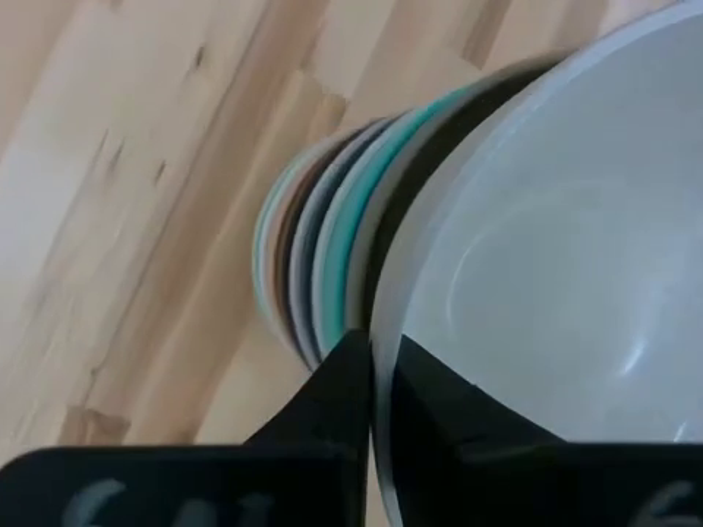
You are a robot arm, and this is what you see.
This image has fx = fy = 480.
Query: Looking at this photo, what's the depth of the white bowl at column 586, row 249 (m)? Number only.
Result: 0.140
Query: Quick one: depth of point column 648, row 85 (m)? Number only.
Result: 0.115
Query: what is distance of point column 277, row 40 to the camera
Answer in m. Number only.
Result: 0.320
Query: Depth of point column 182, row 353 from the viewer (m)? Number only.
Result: 0.311
